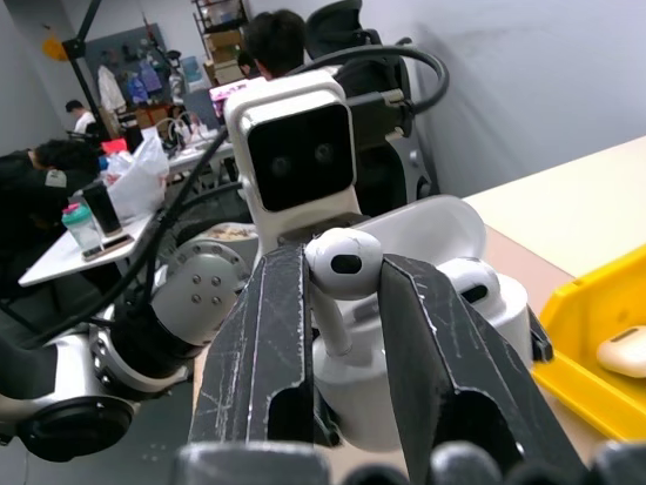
Estimate the real-world distance between point x=236, y=135 and point x=443, y=220. 8.2 centimeters
Could you estimate how much farther point x=443, y=220 is from the camera than point x=335, y=382? 4.3 centimeters
Given 15 centimeters, is point x=389, y=325 nearer the camera than that? Yes or no? Yes
What's the distance from my viewpoint to point x=236, y=135? 17.4 centimeters
